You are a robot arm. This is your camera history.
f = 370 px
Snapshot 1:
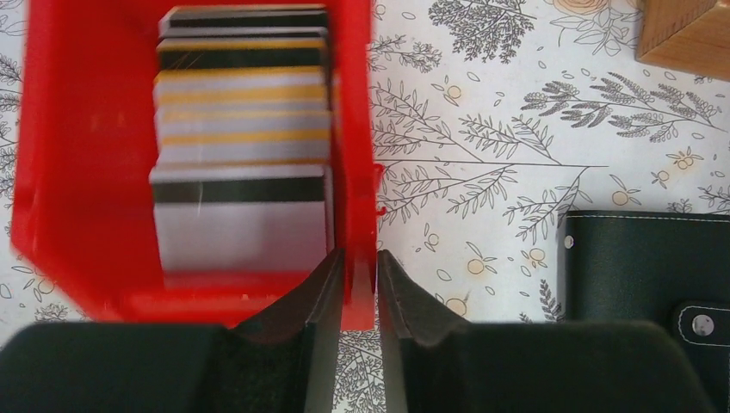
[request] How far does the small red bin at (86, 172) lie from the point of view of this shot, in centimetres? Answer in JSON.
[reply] {"value_cm": 14.0}
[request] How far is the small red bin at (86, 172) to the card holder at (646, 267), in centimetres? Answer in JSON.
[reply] {"value_cm": 24.8}
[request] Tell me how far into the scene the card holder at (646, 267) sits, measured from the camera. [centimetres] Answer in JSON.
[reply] {"value_cm": 17.6}
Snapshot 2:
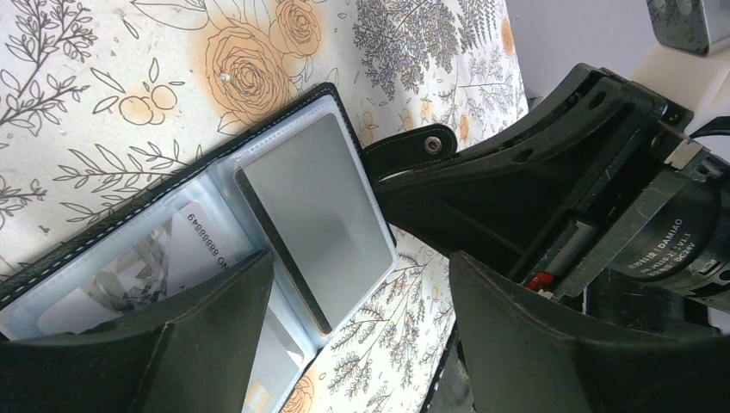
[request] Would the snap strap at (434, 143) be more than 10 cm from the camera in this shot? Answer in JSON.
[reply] {"value": true}
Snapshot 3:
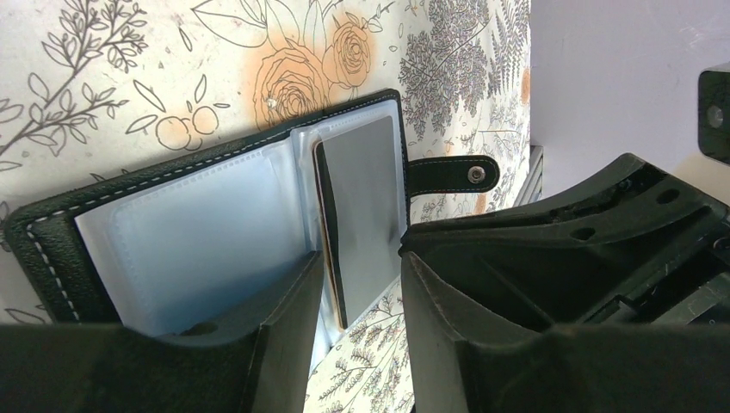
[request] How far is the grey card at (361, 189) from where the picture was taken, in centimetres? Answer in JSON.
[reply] {"value_cm": 16.3}
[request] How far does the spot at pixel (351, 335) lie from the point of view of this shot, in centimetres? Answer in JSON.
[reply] {"value_cm": 18.8}
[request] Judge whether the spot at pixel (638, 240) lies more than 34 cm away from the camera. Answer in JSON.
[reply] {"value": false}
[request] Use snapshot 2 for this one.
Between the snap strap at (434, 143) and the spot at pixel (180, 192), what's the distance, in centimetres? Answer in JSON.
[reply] {"value_cm": 11.9}
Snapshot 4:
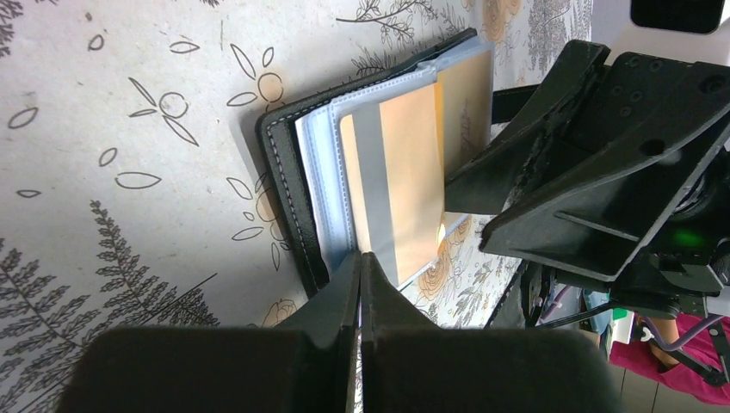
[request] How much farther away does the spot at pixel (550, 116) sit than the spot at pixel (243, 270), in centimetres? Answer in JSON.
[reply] {"value_cm": 7.0}
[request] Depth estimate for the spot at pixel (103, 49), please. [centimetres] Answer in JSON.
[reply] {"value_cm": 8.0}
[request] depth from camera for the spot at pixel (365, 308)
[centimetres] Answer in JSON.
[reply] {"value_cm": 8.8}
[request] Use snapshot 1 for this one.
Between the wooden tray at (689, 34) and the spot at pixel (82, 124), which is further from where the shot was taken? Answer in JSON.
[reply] {"value": "wooden tray at (689, 34)"}
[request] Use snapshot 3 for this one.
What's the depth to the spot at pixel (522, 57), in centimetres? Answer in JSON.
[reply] {"value_cm": 39.2}
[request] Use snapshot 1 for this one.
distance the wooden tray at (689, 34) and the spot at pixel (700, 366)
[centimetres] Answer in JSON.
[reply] {"value_cm": 15.9}
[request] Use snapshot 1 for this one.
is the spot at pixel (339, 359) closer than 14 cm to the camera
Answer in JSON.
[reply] {"value": false}
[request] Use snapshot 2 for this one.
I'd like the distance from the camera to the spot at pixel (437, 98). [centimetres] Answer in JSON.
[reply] {"value_cm": 27.9}
